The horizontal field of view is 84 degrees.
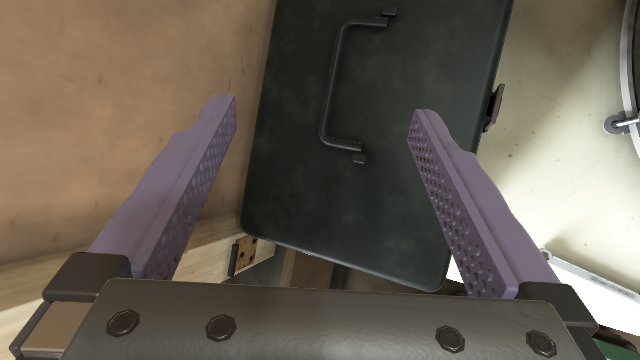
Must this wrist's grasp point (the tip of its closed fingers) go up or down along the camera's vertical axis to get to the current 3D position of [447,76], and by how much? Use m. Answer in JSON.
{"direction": "up", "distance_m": 0.053}

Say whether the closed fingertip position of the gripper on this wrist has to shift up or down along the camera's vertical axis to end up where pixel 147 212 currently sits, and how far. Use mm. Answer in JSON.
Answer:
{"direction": "down", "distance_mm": 37}

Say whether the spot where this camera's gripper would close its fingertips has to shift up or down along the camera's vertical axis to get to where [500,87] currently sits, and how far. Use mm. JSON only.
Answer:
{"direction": "up", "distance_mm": 40}

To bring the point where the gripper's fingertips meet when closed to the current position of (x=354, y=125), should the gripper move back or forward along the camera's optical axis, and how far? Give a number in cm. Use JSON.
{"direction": "forward", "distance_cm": 14.4}

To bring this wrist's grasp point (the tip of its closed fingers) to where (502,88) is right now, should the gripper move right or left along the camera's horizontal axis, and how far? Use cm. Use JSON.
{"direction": "right", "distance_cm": 13.4}

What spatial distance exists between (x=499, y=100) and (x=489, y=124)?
2.0 cm

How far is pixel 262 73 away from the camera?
17.98 inches

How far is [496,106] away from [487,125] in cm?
2.5

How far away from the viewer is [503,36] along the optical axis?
26.9 centimetres

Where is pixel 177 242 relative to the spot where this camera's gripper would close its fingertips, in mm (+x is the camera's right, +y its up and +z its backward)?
(-40, -45, 70)

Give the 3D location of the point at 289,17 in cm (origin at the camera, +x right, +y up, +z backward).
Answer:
(-2.8, 14.9, -32.7)

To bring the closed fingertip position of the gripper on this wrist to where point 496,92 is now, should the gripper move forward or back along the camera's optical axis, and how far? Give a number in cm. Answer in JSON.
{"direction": "forward", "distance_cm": 10.8}

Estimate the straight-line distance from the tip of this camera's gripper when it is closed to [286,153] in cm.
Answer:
17.2

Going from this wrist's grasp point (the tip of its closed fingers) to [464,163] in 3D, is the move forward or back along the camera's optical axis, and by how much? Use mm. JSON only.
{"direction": "back", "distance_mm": 42}

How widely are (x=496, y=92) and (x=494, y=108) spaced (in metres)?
0.015

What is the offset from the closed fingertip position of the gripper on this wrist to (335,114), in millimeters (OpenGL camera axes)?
(12, 29, -150)

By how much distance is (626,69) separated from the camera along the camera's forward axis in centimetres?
32.6

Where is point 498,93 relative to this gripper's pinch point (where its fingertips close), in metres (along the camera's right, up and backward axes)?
(0.132, 0.036, -0.101)

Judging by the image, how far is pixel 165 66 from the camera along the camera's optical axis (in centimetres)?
31.2

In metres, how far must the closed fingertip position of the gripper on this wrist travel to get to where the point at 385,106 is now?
0.148
